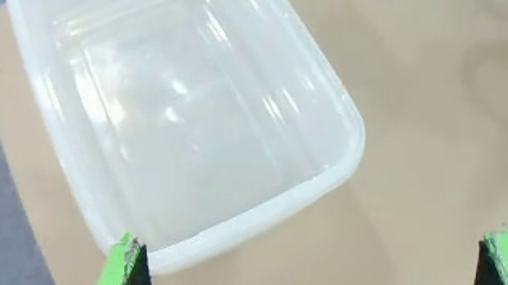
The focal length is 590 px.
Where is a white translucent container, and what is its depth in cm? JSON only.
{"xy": [204, 119], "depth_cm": 53.2}
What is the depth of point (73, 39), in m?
0.551
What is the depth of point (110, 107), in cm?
52.2
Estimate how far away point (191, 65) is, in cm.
55.7
